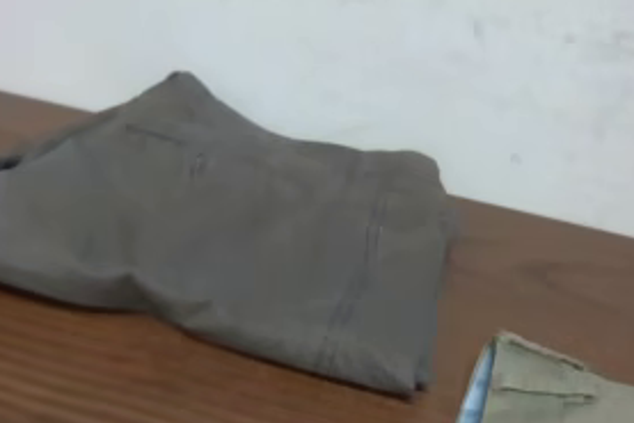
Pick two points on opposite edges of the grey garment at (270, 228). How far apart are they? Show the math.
Real size ≈ 26.9 cm
Opposite edges: (12, 155), (439, 276)
Apparent size = √((439 - 12)² + (276 - 155)²) = 444 px
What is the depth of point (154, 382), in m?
0.356
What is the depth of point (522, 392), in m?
0.399
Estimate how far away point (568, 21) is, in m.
0.518
